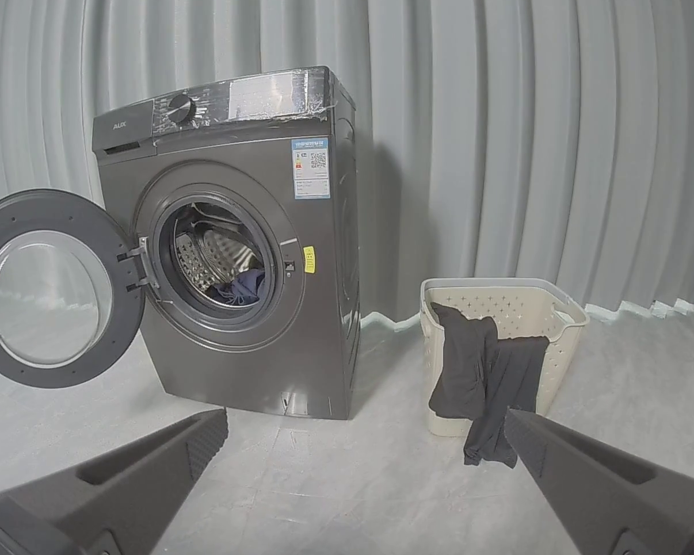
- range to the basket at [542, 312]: 75 centimeters.
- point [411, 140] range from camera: 96 centimeters.
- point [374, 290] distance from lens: 121 centimeters.
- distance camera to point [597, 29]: 68 centimeters.
